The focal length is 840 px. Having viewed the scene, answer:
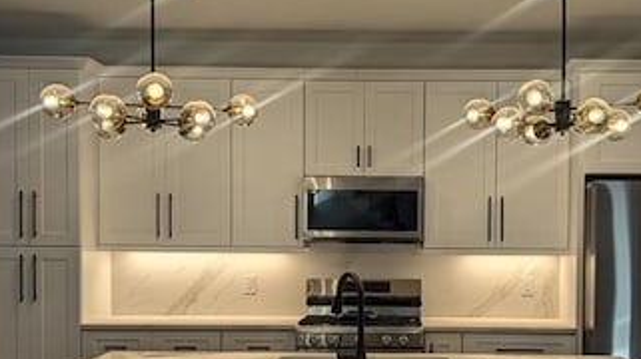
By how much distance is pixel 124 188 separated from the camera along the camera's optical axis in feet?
17.1

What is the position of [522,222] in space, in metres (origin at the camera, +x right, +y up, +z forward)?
(1.22, -0.26, 4.99)

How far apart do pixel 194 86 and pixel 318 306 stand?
1533 mm

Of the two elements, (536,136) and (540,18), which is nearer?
(536,136)

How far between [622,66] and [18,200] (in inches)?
141

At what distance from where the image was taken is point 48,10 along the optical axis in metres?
4.93

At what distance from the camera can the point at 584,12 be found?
183 inches

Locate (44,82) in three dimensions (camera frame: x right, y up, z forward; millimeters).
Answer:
(-1581, 549, 5078)

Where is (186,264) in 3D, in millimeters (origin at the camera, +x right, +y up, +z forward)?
(-861, -554, 5518)

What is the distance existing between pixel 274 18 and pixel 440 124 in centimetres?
115

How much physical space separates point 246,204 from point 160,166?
56 centimetres

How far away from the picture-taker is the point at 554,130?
315 centimetres

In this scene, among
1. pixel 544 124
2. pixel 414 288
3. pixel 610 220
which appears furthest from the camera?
pixel 414 288

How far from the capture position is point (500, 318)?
5294 mm

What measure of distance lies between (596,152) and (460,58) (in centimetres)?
111

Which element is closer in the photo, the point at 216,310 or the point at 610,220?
the point at 610,220

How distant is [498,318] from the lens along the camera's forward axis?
530cm

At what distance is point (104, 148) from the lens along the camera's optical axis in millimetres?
5234

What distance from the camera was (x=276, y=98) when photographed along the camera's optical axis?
5185 millimetres

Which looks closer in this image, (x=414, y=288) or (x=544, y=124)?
(x=544, y=124)

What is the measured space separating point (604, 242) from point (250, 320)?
84.6 inches

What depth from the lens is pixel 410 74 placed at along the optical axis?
5107 millimetres

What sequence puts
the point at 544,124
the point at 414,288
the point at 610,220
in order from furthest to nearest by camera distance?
the point at 414,288
the point at 610,220
the point at 544,124
